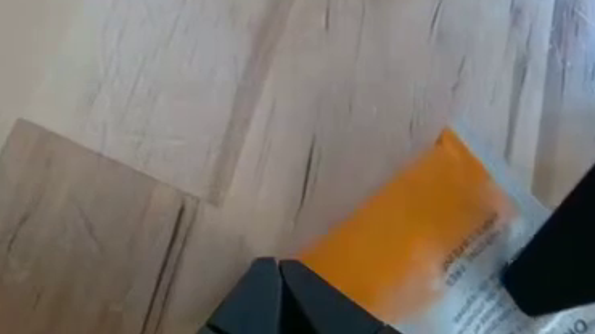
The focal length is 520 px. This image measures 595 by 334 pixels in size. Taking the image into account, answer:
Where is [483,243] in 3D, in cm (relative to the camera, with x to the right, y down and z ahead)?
(4.1, 1.7, 12.0)

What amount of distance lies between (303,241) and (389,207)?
20mm

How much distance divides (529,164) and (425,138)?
0.107 feet

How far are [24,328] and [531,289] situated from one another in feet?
0.35

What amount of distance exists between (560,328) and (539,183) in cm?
3.9

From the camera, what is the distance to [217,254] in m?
0.11

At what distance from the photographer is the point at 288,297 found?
0.287 feet

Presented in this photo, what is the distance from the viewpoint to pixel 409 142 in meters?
0.13

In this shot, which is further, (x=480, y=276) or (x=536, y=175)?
(x=536, y=175)

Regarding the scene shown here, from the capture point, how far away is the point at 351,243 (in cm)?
11.3

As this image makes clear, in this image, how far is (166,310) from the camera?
101mm

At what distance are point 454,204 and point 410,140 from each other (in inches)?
0.79

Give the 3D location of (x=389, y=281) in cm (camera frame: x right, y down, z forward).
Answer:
(1.9, 2.4, 10.9)

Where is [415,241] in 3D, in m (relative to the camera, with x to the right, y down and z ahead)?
(0.025, 0.016, 0.114)

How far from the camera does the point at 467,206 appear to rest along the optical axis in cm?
12.1

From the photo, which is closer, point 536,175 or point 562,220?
point 562,220

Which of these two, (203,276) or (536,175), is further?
(536,175)

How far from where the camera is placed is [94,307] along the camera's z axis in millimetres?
103

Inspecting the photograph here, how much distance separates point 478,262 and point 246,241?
51mm

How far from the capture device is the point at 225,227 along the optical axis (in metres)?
0.11

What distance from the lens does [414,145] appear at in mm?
132
